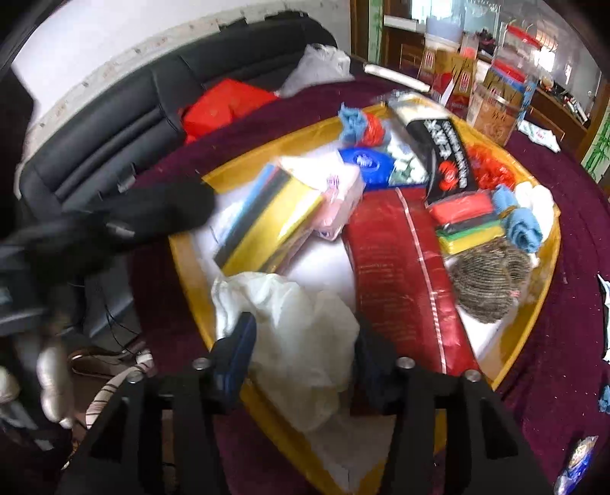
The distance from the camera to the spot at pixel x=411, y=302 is 125mm.
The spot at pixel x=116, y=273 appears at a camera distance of 588mm.
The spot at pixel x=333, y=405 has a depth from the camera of 100mm.
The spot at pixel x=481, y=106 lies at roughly 216mm from the camera.
